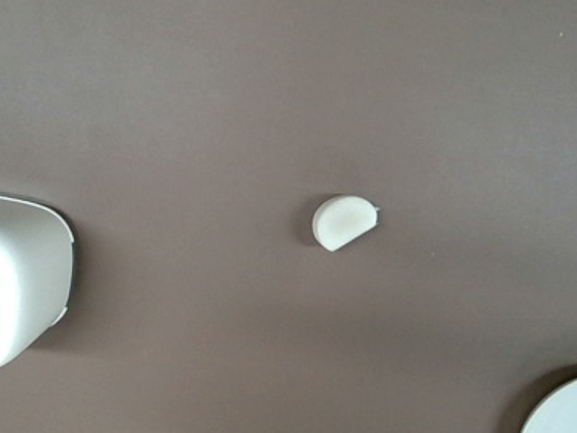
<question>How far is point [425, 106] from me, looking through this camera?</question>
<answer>62.3 cm.</answer>
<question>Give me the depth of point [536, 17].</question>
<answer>62.4 cm.</answer>
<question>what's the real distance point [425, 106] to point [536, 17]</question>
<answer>13.3 cm.</answer>
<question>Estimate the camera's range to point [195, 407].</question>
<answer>63.7 cm.</answer>
